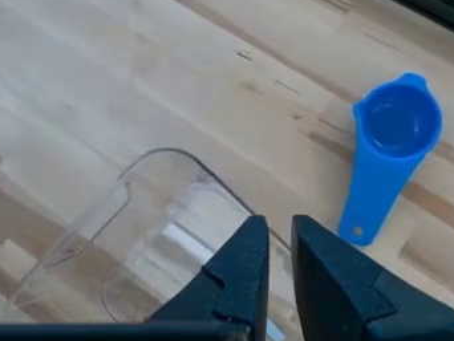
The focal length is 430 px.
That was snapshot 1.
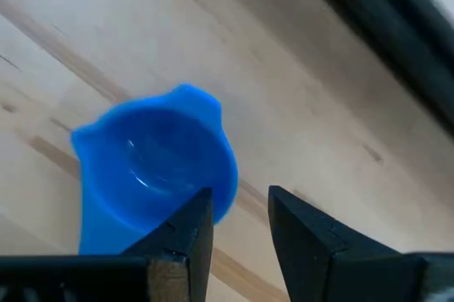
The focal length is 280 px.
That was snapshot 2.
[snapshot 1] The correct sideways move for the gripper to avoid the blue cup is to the left.
